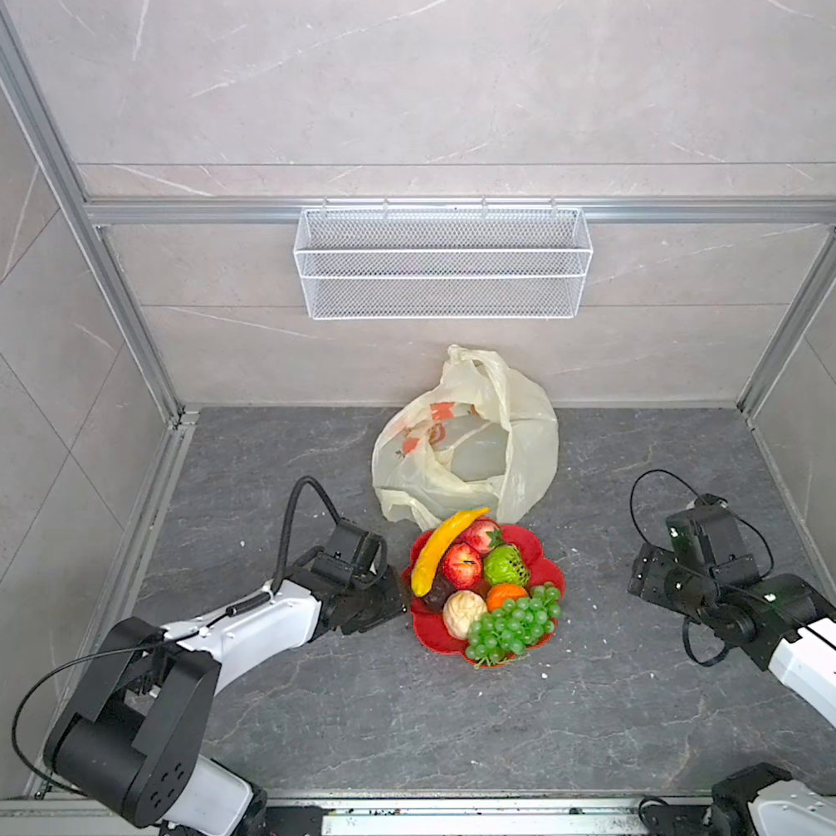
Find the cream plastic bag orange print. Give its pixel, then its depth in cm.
(483, 438), 117.2 cm
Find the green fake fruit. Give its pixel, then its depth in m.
(505, 564), 0.926 m
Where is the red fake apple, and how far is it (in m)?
(462, 567), 0.927 m
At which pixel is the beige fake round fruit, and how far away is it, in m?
(459, 611), 0.875 m
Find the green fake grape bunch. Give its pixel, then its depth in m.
(510, 631), 0.829 m
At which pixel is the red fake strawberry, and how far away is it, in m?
(484, 535), 0.946 m
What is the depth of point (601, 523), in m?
1.053
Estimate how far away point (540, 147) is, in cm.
86.9
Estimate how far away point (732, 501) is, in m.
1.093
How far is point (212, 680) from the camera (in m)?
0.461
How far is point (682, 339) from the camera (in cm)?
114.1
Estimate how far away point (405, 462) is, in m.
1.082
